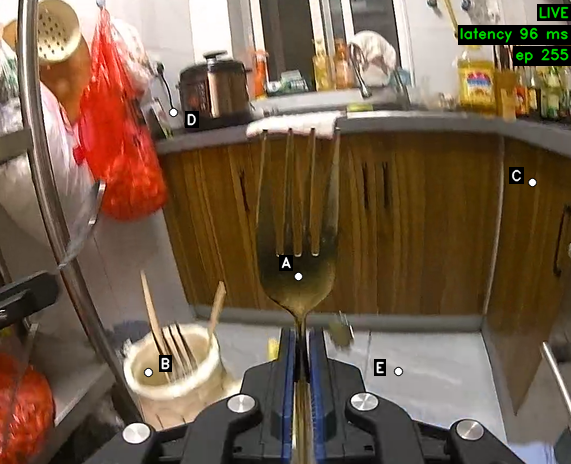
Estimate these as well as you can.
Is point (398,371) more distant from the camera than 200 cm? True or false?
False.
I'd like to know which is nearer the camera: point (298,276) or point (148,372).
point (298,276)
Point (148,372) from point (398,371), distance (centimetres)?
97.8
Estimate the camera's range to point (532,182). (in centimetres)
63.8
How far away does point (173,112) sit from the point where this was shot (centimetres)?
128.6
